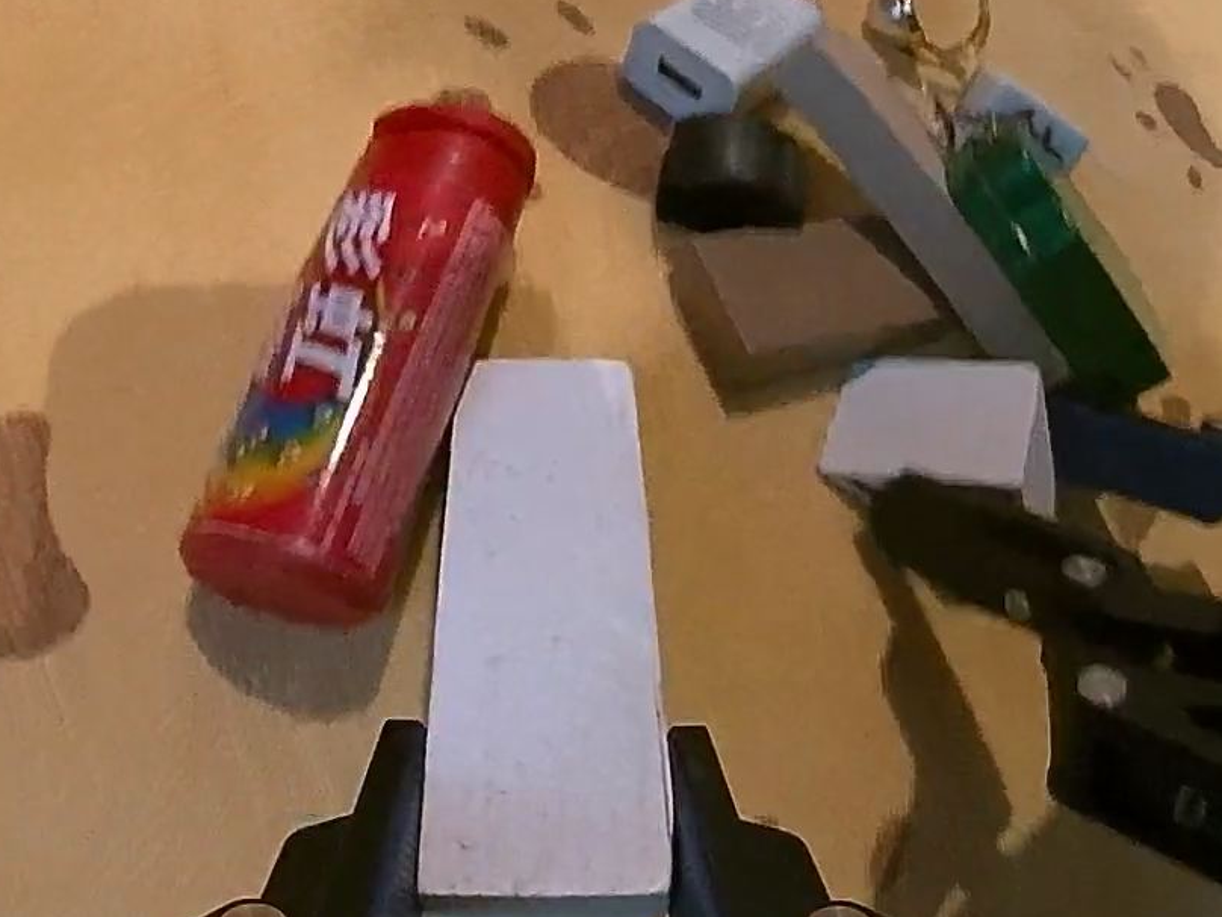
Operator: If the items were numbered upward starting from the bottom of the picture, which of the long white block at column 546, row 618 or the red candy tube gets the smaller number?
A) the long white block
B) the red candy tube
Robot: A
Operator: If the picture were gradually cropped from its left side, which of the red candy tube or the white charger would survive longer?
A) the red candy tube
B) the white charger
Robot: B
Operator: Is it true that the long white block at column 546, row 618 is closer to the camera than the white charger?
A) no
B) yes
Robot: B
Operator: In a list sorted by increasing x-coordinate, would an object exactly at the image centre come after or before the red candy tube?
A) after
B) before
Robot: A
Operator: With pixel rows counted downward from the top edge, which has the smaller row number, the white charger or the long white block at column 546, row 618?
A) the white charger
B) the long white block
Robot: A
